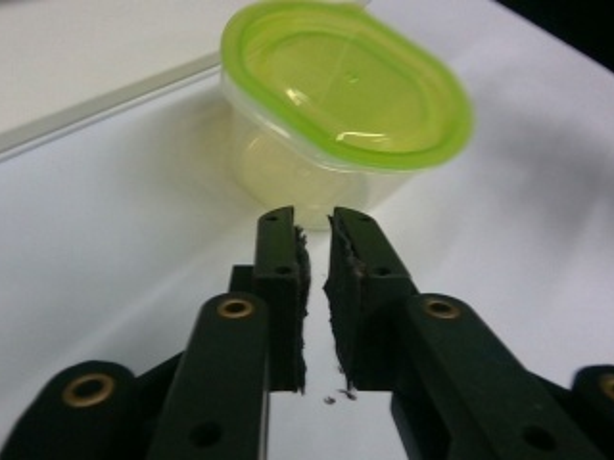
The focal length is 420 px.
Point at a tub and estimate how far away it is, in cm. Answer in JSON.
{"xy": [346, 115], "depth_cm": 16.0}
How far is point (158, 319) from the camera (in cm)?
15.1
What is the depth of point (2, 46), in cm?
18.9
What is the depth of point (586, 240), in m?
0.248
